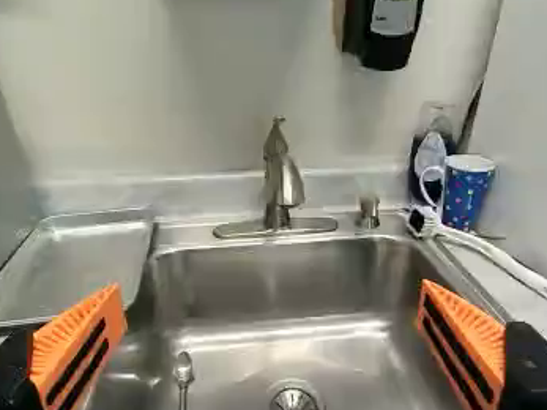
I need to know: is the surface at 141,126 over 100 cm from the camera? Nope
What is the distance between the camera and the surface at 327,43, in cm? 73.5
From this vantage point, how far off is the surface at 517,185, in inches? 26.1
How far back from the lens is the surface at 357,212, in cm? 84.8
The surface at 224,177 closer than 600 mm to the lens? Nope
